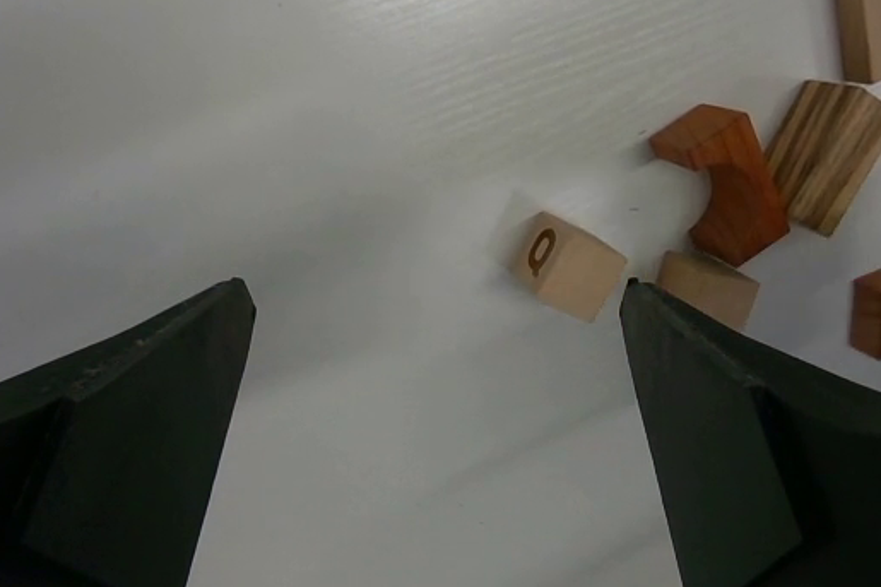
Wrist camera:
If the light tan wooden block at (565, 264) were turned to face toward the reddish-brown arch block at (714, 141), which way would it face in the image, right or left? right
After img = np.flipud(img), which side of the light tan wooden block at (565, 264) is the light tan wooden cube at (721, 291) on, right or left? right
If the photo were flipped upside down, which of the reddish-brown arch block at (714, 141) or the light tan wooden block at (565, 264) would end up nearer the bottom edge? the reddish-brown arch block
